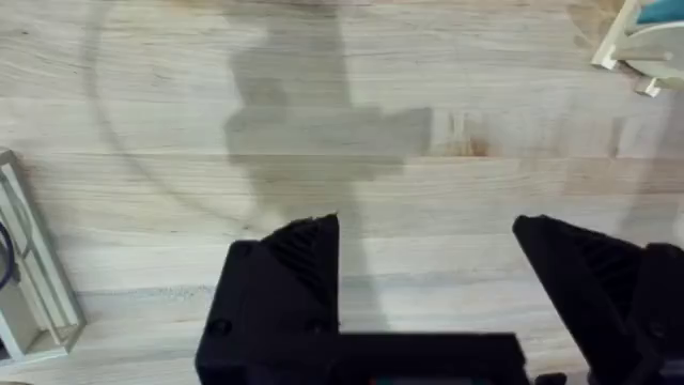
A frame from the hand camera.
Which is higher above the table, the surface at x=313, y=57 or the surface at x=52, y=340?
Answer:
surface at x=52, y=340
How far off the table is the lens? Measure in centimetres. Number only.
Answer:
36.6
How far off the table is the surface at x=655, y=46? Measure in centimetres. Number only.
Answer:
5.7
